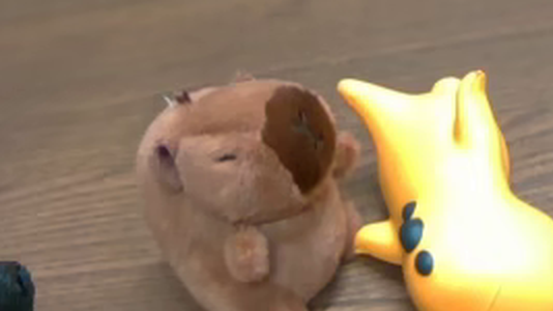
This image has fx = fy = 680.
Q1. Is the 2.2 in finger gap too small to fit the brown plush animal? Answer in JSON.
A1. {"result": true}

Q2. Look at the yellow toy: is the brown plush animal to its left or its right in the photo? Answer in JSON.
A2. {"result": "left"}

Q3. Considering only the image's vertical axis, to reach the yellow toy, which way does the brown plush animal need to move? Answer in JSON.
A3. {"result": "down"}

